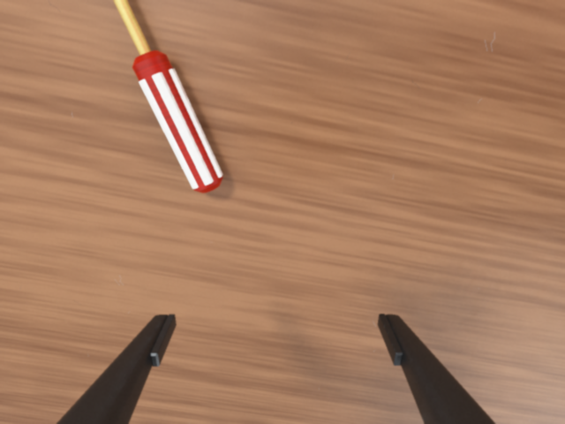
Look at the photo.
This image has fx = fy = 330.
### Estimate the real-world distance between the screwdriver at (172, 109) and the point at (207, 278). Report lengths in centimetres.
around 11.4 cm

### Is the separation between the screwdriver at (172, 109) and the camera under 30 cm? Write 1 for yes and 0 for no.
1

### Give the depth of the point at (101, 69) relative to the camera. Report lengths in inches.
around 6.7 in

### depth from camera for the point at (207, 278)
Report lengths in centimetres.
around 22.3 cm

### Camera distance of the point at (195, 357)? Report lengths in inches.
around 10.0 in

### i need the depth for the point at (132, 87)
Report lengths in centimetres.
around 17.4 cm

